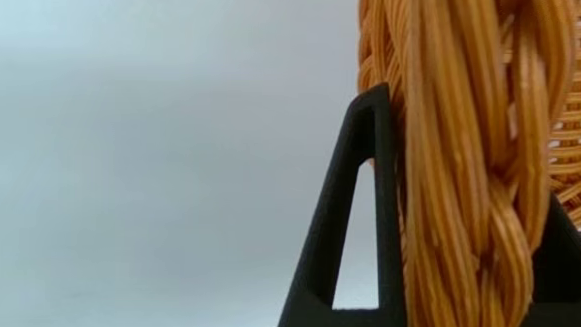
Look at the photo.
**What is the distance between the camera and the spot at pixel (187, 253)? (Unit: centimetres) Use a full sentence.**
The spot at pixel (187, 253) lies at roughly 28.7 centimeters from the camera.

**Please report the distance between the lens and the spot at pixel (241, 76). (Unit: centimetres) Use a full sentence.**
The distance between the lens and the spot at pixel (241, 76) is 27.5 centimeters.

**Estimate how far from the lens the spot at pixel (144, 237) is. (Unit: centimetres) Use a full sentence.**
From where the picture was taken, the spot at pixel (144, 237) is about 28.0 centimeters away.

**What's the length of the vector from the spot at pixel (75, 54) to the spot at pixel (310, 155)? (Unit: centimetres) Use a full sentence.**
The 3D distance between the spot at pixel (75, 54) and the spot at pixel (310, 155) comes to 10.4 centimeters.

**Find the depth of the spot at pixel (287, 226). (Unit: centimetres) Use a full sentence.**
The camera is separated from the spot at pixel (287, 226) by 29.8 centimeters.

**Length of the straight line joining the spot at pixel (241, 76) and the spot at pixel (187, 253)? (Unit: centimetres) Use a full sentence.**
Between the spot at pixel (241, 76) and the spot at pixel (187, 253), the distance is 7.9 centimeters.

**Please determine how far apart the spot at pixel (287, 226) and the spot at pixel (100, 19) are. (Unit: centimetres) Use a full sentence.**
The straight-line distance between the spot at pixel (287, 226) and the spot at pixel (100, 19) is 11.7 centimeters.

